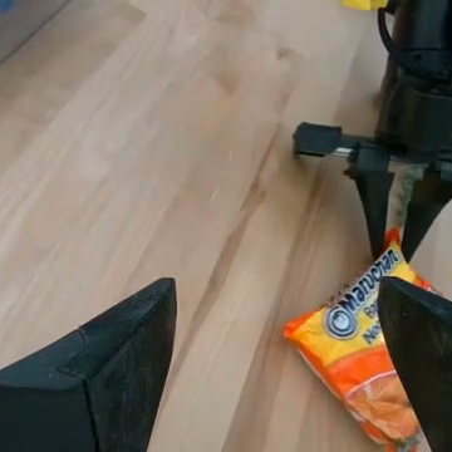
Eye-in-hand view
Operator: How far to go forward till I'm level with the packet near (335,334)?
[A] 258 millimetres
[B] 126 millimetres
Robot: B
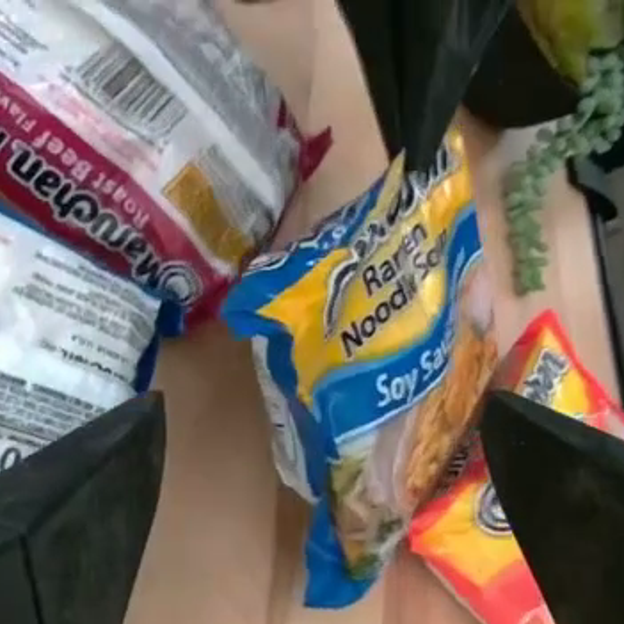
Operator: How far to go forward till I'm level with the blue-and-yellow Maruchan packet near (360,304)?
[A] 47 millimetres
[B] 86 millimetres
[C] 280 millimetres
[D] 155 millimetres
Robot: A
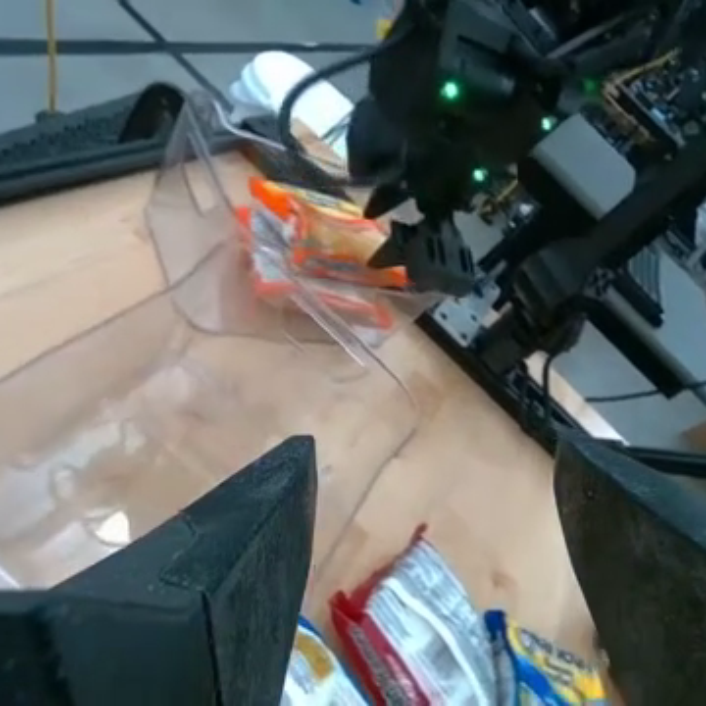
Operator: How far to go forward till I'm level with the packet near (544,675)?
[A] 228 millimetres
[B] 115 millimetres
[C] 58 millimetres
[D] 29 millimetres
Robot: A
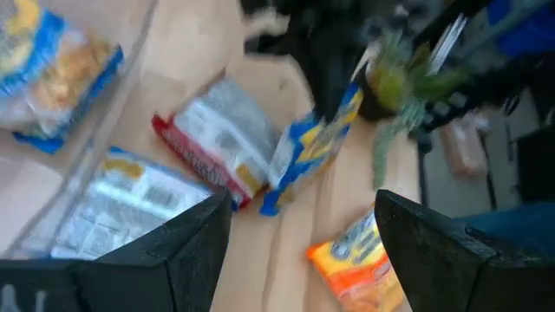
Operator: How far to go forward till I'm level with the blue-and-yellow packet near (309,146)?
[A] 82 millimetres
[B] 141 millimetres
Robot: B
